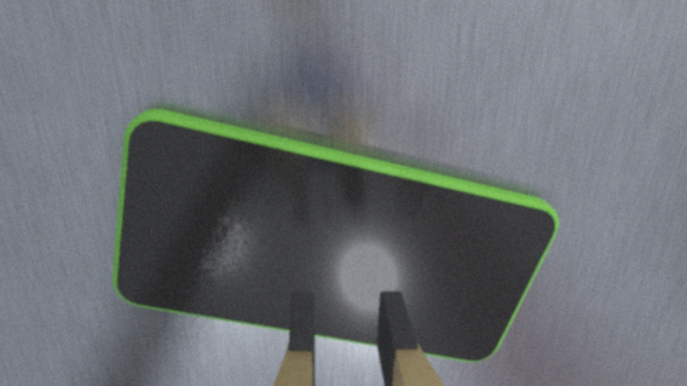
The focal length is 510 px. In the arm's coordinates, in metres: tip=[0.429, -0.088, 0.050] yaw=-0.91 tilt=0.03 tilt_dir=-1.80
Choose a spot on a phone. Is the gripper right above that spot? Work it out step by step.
Phone: at (318, 235)
Where the gripper would land: (336, 250)
Offset right in the picture ≈ -0.006 m
Offset up in the picture ≈ 0.006 m
Picture right, in the arm's axes = (cos(yaw), sin(yaw)) = (cos(-0.91), sin(-0.91)) = (0.614, -0.790)
Picture up, in the arm's axes = (-sin(yaw), cos(yaw)) = (0.790, 0.614)
Move = offset right × picture right + offset up × picture up = -0.006 × (0.614, -0.790) + 0.006 × (0.790, 0.614) = (0.001, 0.008) m
Goal = tip + move = (0.429, -0.088) + (0.001, 0.008) = (0.430, -0.080) m
Length of the move = √(0.001² + 0.008²) = 0.008 m
Lined up (within 0.02 m)? 0.008 < 0.02, so yes
